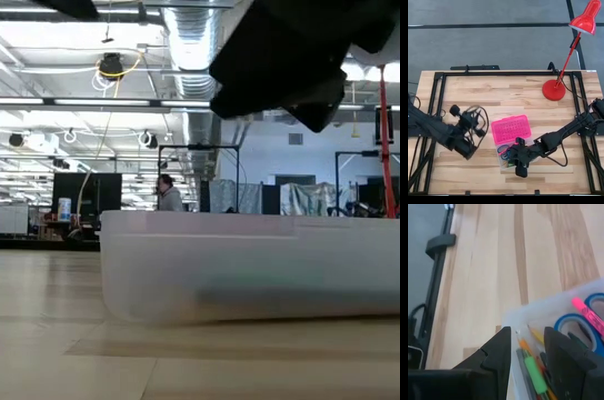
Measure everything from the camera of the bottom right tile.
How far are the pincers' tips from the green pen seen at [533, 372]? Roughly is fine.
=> 88 mm
